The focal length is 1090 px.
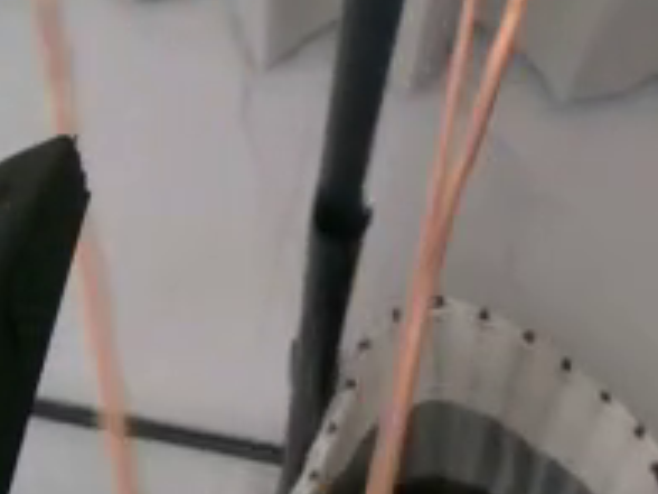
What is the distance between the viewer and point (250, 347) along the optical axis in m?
1.22

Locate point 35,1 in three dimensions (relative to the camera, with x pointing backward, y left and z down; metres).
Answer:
(-1.369, 0.368, -0.310)

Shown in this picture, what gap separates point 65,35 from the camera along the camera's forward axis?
1360mm

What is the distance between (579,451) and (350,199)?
1.441 feet

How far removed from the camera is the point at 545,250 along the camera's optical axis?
1.29 m

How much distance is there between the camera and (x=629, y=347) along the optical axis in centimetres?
125.3

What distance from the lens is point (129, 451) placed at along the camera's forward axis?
1159mm

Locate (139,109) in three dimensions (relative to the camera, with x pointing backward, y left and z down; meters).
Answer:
(-1.326, 0.229, -0.169)

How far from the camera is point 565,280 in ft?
4.20

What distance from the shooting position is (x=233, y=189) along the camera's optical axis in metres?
1.30

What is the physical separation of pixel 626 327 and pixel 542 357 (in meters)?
0.54

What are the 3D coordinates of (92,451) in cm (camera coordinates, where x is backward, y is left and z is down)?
(-115.9, 24.6, 21.3)

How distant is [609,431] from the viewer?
758 millimetres

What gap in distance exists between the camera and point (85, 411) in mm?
1167
